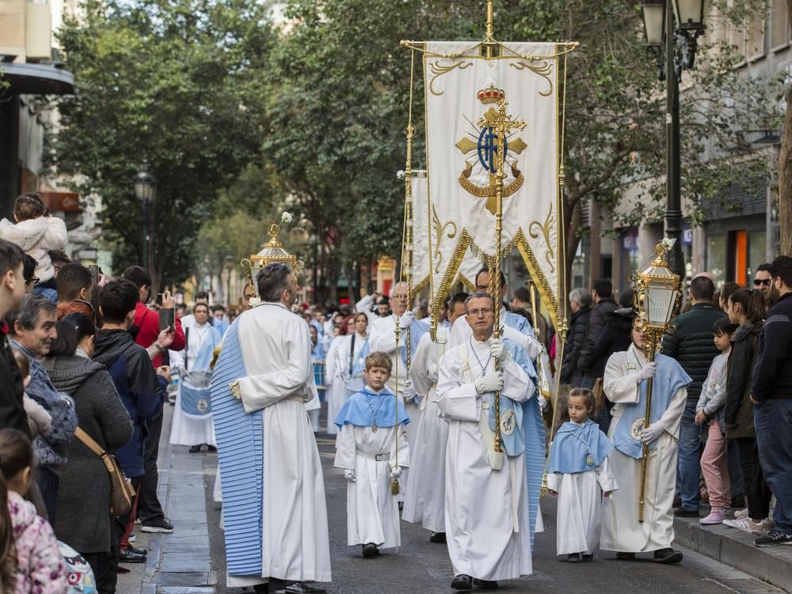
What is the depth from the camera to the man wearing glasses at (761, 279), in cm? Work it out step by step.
Edges: (768, 262), (766, 296)
Actual size parallel to the image plane: about 28.2 cm
Size in the image = sqrt((768 - 766)^2 + (296 - 262)^2) = 34 px
Focal length: about 1580 px
Depth = focal length * actual size / size in the image = 1580 * 28.2 / 34 = 1310.5 cm
